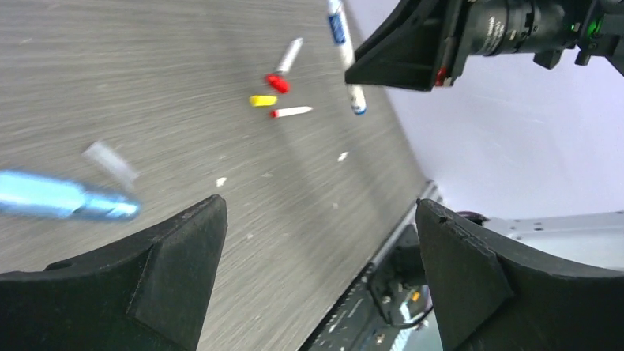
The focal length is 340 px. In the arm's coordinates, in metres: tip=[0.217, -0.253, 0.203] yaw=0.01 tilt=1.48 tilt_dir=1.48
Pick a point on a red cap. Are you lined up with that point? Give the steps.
Red cap: pixel (276, 81)
Where the gripper would land if lowered straight down: (133, 275)
Offset right in the image ≈ 0.096 m
Offset up in the image ≈ 0.263 m
Image right, in the arm's axes = (cos(yaw), sin(yaw)) = (cos(0.01), sin(0.01)) = (1.000, 0.010)
Image up, in the arm's axes = (-sin(yaw), cos(yaw)) = (-0.010, 1.000)
Move = offset right × image right + offset up × image up = 0.096 × (1.000, 0.010) + 0.263 × (-0.010, 1.000) = (0.093, 0.264) m
Target = tip + move = (0.217, -0.253) + (0.093, 0.264) = (0.310, 0.011) m
Length of the move = √(0.093² + 0.264²) = 0.280 m
Lined up (within 0.02 m)? 0.280 ≥ 0.02, so no
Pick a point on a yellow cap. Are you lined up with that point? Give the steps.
Yellow cap: pixel (257, 100)
Where the gripper would land if lowered straight down: (133, 275)
Offset right in the image ≈ 0.076 m
Offset up in the image ≈ 0.221 m
Image right, in the arm's axes = (cos(yaw), sin(yaw)) = (cos(0.01), sin(0.01)) = (1.000, 0.010)
Image up, in the arm's axes = (-sin(yaw), cos(yaw)) = (-0.010, 1.000)
Move = offset right × image right + offset up × image up = 0.076 × (1.000, 0.010) + 0.221 × (-0.010, 1.000) = (0.074, 0.222) m
Target = tip + move = (0.217, -0.253) + (0.074, 0.222) = (0.291, -0.031) m
Length of the move = √(0.074² + 0.222²) = 0.234 m
Lined up (within 0.02 m)? 0.234 ≥ 0.02, so no
